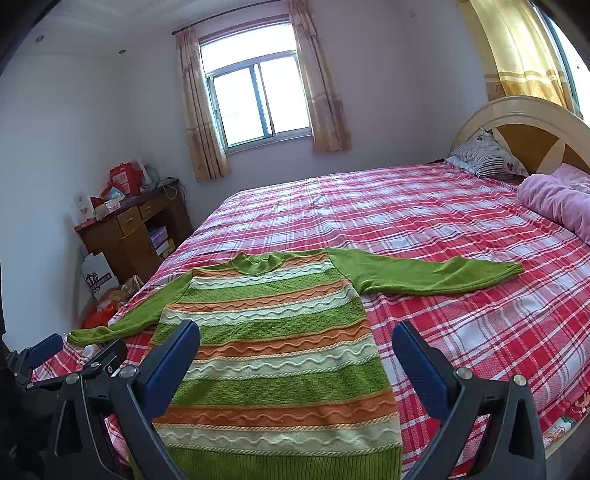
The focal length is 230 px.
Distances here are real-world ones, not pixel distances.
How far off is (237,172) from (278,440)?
2.49 meters

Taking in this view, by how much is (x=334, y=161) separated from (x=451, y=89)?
1499 mm

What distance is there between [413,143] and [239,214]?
83.46 inches

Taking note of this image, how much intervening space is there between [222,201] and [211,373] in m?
2.42

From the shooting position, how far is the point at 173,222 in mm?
2236

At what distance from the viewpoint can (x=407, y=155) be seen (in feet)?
7.34

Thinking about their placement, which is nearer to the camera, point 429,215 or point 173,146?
point 429,215

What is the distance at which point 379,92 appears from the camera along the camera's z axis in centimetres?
198.7

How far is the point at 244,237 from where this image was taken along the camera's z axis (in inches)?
31.59

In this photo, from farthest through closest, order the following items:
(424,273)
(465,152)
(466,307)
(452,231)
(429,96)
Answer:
(429,96)
(465,152)
(452,231)
(424,273)
(466,307)

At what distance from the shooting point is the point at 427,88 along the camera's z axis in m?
1.87

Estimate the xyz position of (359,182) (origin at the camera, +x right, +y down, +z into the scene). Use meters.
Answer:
(0.360, -0.326, 1.250)

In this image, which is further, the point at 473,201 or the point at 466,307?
the point at 473,201

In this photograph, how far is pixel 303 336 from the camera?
358 mm

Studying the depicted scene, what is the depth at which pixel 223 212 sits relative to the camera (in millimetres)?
1217

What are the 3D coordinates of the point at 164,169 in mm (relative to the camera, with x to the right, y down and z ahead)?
(-1531, -861, 2362)

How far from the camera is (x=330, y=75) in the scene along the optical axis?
1.91m
